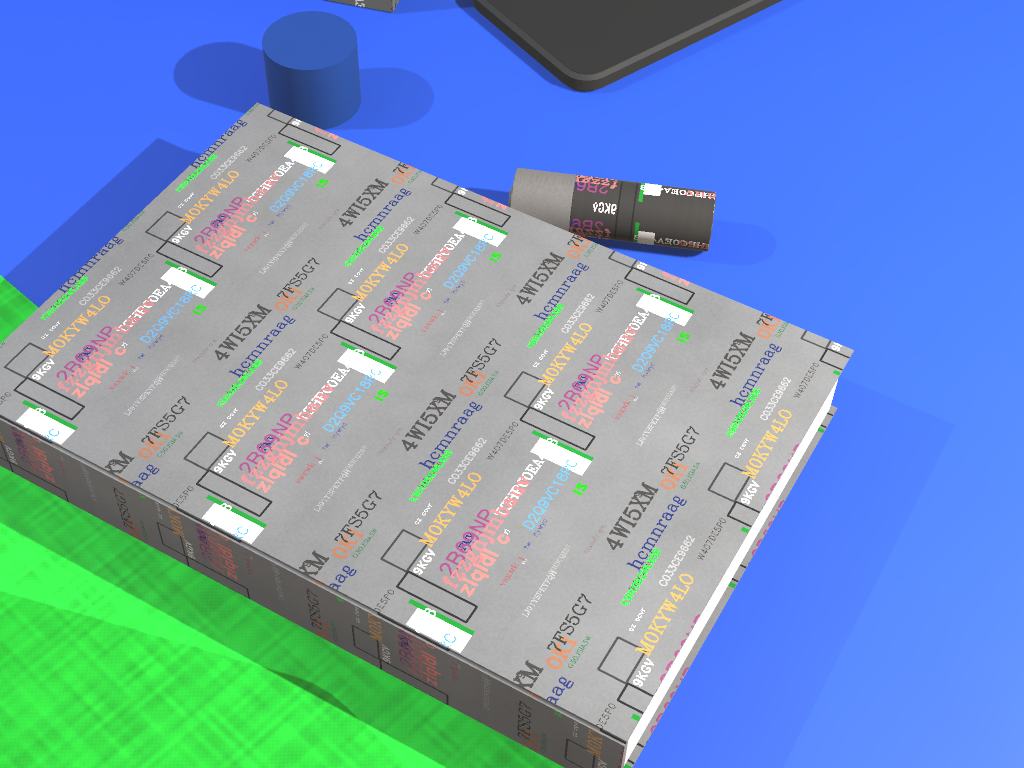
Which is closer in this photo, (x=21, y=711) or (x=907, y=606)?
(x=21, y=711)

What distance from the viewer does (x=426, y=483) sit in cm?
44.4

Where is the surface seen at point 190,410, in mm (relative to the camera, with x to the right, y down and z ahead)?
(-95, 8, 459)

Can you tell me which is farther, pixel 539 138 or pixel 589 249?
pixel 539 138

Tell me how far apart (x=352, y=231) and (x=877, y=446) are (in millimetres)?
182

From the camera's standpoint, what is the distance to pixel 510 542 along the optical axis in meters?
0.432

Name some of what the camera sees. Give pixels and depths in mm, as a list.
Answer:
- battery (616, 208): 536 mm

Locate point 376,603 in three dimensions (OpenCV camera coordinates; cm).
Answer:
(-3.6, 5.9, 41.8)

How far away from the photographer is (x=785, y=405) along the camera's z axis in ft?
1.527

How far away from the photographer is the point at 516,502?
44.1 centimetres

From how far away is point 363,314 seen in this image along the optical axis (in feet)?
1.592

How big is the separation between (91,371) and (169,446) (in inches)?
1.54

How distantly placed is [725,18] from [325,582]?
0.315 m

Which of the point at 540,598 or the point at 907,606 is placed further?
the point at 907,606

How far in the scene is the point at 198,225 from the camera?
509 millimetres

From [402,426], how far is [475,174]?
0.147 m

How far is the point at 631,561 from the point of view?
429 mm

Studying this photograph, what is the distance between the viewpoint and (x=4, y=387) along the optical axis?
0.464 metres
